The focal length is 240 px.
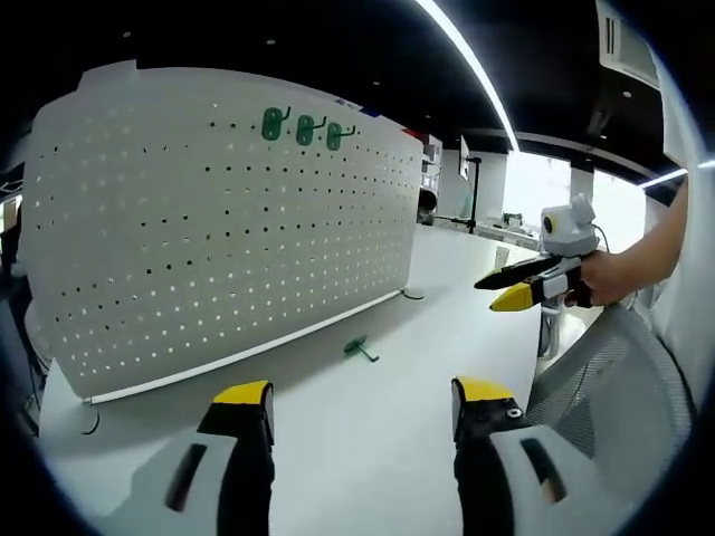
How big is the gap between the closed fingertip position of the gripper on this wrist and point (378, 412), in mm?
164

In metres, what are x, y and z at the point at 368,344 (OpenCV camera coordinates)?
(0.012, 0.116, 0.372)

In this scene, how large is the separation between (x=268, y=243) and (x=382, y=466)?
11.45 inches

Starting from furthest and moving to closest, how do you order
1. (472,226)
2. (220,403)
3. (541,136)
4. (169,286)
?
(541,136) → (472,226) → (169,286) → (220,403)

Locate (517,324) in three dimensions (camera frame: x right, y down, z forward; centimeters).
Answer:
(36.3, 11.9, 45.1)

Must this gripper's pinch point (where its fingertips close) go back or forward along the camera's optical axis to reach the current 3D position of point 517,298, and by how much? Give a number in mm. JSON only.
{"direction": "forward", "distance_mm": 88}

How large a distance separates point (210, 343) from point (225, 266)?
0.107 meters

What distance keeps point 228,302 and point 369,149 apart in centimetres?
32.7

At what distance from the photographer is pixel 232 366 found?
27.9 centimetres

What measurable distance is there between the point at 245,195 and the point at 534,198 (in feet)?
19.839

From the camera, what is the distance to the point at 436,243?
1.250 metres

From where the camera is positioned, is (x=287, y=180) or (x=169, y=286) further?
(x=287, y=180)

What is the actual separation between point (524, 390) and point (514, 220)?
399.3cm

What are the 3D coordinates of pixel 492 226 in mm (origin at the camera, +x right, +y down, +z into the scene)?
(2197, -784, 3472)

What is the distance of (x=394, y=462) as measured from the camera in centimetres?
17.6

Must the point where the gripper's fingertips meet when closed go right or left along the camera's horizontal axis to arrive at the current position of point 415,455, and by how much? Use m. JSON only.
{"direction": "right", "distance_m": 0.058}

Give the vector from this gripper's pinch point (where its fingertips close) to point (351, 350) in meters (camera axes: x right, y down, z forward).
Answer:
(-0.012, 0.068, 0.227)

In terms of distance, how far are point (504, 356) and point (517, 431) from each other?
36.2 cm

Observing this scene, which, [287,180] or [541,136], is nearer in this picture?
[287,180]

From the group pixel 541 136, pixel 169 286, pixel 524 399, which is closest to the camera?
pixel 169 286

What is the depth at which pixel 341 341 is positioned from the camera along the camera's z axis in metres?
0.377

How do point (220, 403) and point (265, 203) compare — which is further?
point (265, 203)

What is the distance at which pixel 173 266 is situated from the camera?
0.661ft

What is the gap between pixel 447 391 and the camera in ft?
0.899

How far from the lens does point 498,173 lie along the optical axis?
15.117 ft

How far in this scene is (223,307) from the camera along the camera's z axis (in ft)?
0.864

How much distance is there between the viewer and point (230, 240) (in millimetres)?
249
